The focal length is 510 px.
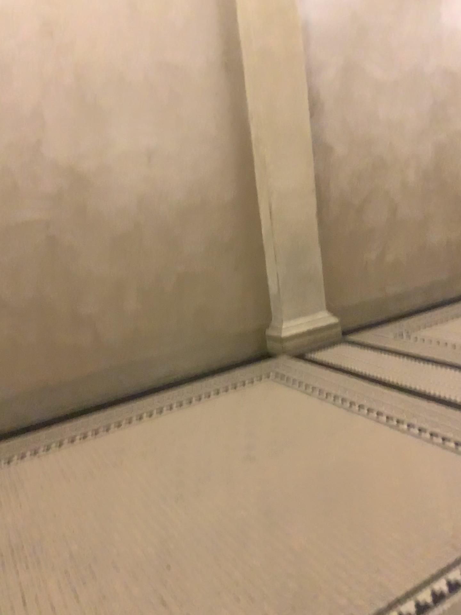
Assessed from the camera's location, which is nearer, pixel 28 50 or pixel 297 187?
pixel 28 50

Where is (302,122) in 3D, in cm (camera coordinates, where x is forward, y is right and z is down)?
(465, 67, -163)

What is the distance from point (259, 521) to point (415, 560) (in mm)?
646

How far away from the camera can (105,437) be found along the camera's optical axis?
329 cm

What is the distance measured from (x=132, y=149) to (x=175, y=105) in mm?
539

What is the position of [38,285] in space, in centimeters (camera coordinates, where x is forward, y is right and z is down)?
(386, -145, -11)

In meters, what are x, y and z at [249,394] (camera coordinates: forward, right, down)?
(3.73, 0.15, 0.68)

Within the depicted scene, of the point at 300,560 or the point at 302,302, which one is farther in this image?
the point at 302,302

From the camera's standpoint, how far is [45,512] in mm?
2500

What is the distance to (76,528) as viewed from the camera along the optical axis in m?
2.32

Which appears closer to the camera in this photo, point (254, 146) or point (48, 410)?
point (48, 410)

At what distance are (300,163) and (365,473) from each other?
3.06m

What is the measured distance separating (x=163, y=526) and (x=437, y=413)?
174cm

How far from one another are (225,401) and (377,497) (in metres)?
1.55

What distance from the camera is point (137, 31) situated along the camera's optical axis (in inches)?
157

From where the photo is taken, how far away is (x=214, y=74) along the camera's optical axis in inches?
173

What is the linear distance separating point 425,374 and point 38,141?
3.28 m

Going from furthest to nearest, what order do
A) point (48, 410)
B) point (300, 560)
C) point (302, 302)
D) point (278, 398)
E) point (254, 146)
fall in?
point (302, 302) > point (254, 146) > point (48, 410) > point (278, 398) > point (300, 560)

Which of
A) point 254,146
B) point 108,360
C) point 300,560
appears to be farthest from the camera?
point 254,146

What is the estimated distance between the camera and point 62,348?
13.1 feet

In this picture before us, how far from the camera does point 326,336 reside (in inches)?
194

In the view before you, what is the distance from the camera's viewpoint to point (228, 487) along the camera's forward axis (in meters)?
2.50

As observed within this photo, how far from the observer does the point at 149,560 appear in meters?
2.05
